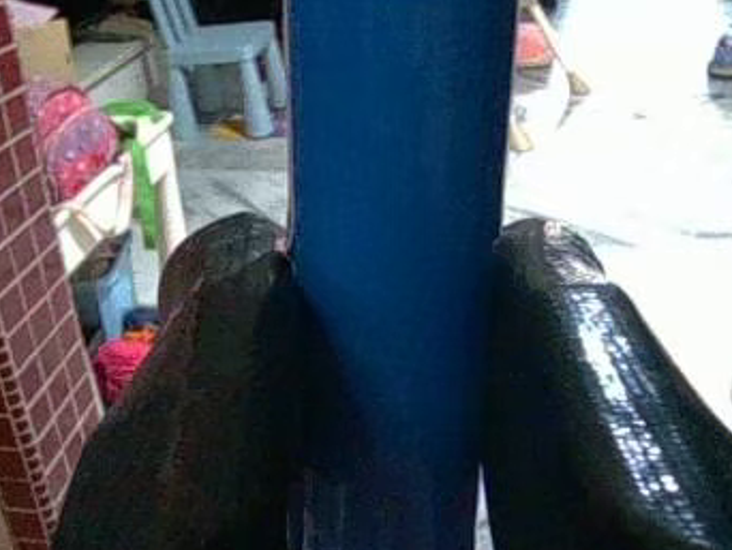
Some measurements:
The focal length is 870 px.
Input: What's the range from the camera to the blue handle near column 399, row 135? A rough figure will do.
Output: Roughly 7 cm
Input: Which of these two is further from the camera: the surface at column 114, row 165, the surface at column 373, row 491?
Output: The surface at column 114, row 165
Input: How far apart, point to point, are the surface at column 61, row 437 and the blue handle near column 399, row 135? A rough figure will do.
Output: Roughly 110 cm
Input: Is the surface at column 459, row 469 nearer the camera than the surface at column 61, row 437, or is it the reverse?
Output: The surface at column 459, row 469
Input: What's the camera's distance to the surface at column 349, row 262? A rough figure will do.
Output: Roughly 8 cm
